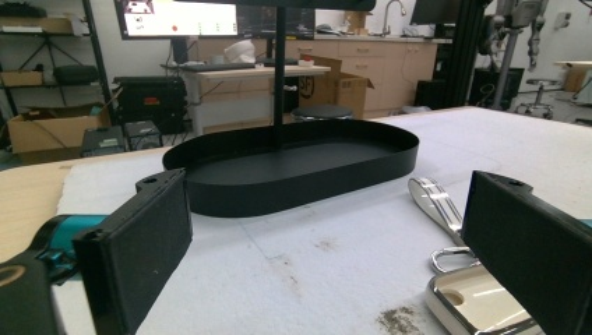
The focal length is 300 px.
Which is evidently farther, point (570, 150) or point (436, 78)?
point (436, 78)

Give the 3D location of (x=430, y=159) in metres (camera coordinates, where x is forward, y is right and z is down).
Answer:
(0.383, 0.170, -0.010)

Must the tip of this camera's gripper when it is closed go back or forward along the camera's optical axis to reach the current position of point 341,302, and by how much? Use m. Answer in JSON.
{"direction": "forward", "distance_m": 0.056}

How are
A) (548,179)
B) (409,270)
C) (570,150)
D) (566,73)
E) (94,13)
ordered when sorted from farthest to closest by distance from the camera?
1. (566,73)
2. (94,13)
3. (570,150)
4. (548,179)
5. (409,270)

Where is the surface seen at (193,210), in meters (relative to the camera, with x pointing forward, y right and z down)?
(0.253, -0.086, 0.036)

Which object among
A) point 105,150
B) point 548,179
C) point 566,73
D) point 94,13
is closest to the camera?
point 548,179

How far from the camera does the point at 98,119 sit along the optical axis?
6.908ft

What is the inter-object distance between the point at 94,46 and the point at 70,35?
0.210 meters

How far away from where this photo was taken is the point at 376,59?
309.7 cm

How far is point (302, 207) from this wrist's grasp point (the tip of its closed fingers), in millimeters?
156

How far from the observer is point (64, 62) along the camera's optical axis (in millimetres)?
2544

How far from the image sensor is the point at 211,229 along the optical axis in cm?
23.3

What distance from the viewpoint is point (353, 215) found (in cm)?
25.5

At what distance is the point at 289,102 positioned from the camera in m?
2.624

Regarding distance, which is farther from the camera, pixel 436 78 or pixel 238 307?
pixel 436 78

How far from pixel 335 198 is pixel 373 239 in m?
0.065

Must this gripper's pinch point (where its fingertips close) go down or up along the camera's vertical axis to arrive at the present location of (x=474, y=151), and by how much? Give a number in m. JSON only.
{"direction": "up", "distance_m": 0.030}

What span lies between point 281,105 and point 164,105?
2587mm

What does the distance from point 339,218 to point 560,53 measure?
4939 millimetres

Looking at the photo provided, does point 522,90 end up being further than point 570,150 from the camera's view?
Yes

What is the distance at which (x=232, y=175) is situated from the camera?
1.066 feet

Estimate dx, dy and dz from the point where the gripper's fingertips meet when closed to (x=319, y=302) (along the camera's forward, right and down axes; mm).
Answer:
(56, 3, 68)

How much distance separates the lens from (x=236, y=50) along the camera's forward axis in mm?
1779

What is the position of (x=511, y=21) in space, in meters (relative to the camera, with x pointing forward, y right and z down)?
(2.502, 1.795, -1.216)

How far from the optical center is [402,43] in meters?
3.187

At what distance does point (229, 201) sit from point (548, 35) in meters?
4.984

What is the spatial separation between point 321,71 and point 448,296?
1.698m
